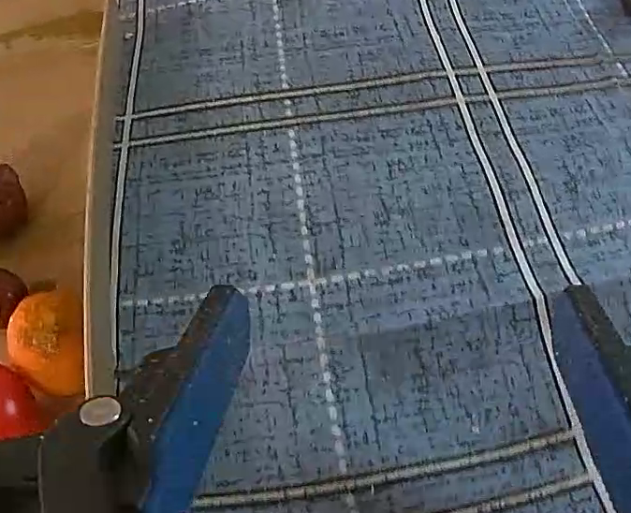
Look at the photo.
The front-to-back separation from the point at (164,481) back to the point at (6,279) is 4.0in.
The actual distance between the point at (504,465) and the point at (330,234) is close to 3.8in.
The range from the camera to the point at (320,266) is 7.7in.
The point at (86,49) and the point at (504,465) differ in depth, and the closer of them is the point at (504,465).
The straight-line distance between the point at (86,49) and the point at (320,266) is 6.4in.
